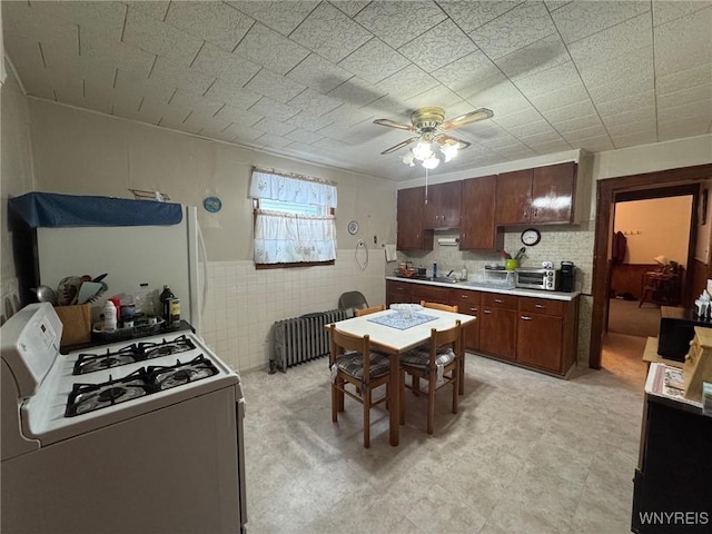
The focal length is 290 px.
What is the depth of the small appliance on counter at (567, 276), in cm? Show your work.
Edge pixels: (567, 261), (566, 292)
Actual size ≈ 35.5 cm
Size in the image = √((567 - 566)² + (292 - 261)²) = 31 px
Distance from the camera = focal length × actual size / size in the image = 290 × 35.5 / 31 = 332.1 cm
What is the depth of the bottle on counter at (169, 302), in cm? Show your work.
Edge pixels: (165, 285), (168, 324)
Actual size ≈ 24.1 cm
Size in the image = √((168 - 165)² + (324 - 285)²) = 39 px
Distance from the camera = focal length × actual size / size in the image = 290 × 24.1 / 39 = 179.2 cm
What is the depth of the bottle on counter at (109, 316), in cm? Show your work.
Edge pixels: (109, 299), (110, 330)
Actual size ≈ 16.5 cm
Size in the image = √((110 - 109)² + (330 - 299)²) = 31 px
Distance from the camera = focal length × actual size / size in the image = 290 × 16.5 / 31 = 154.4 cm
